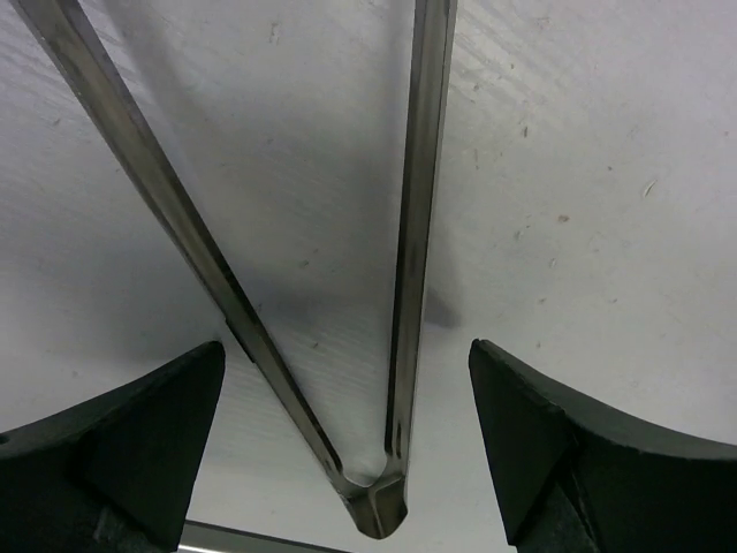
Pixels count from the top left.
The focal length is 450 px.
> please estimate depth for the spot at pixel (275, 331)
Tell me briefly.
Relative to the camera, the spot at pixel (275, 331) sits at a depth of 5.9 in.
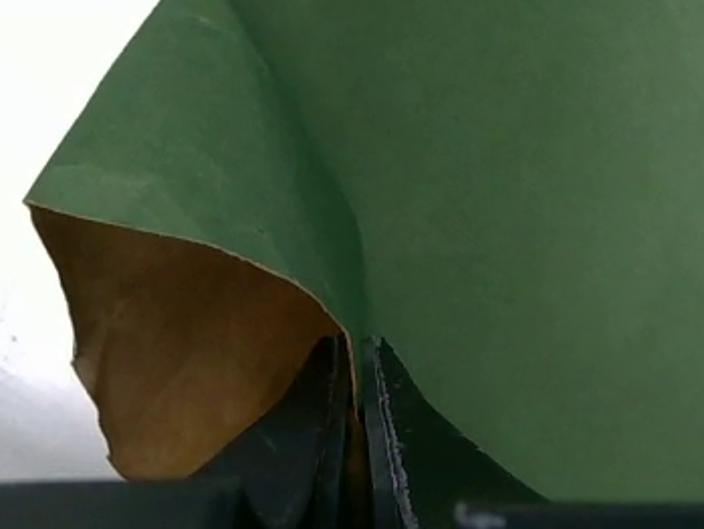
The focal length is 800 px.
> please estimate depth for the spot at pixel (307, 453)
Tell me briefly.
Relative to the camera, the spot at pixel (307, 453) sits at a depth of 3.6 in.
